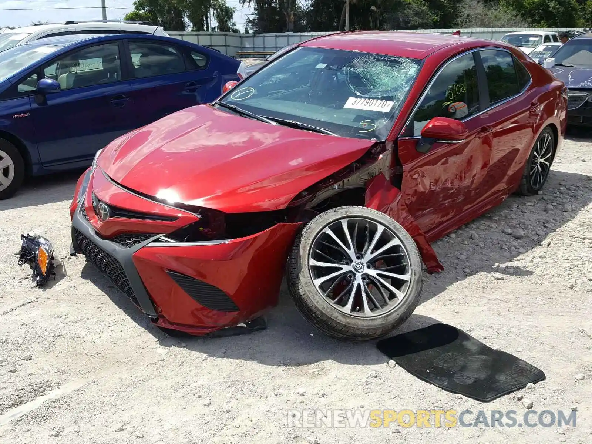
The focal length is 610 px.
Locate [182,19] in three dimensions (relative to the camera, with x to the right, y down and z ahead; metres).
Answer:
(-11.26, -20.01, 59.97)

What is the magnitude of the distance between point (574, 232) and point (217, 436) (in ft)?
13.1

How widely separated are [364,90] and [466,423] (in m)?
2.34

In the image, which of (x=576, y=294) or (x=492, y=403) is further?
(x=576, y=294)

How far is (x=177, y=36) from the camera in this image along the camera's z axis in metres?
36.8

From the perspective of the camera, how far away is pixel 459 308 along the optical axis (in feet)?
13.0

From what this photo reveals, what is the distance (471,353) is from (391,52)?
7.37ft

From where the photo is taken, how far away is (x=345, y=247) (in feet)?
11.2

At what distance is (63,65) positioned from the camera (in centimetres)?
646

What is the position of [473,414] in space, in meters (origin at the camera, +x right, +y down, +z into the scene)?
(0.85, 0.92, 2.89)

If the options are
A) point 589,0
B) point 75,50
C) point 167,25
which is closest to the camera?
point 75,50

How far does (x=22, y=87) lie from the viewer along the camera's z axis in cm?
614

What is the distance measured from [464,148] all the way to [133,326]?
2.64 metres

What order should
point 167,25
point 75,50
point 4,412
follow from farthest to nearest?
point 167,25 > point 75,50 > point 4,412

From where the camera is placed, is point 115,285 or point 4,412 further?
point 115,285

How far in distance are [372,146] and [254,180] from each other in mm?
875

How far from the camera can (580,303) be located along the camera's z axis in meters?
4.09

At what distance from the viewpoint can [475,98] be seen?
15.5ft

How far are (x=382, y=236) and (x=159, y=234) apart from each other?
126 cm

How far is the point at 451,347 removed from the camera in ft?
11.3

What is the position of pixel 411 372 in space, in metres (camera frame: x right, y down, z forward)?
(0.61, 0.79, 3.20)

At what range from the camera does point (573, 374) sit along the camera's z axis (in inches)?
128

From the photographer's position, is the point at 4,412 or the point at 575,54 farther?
the point at 575,54
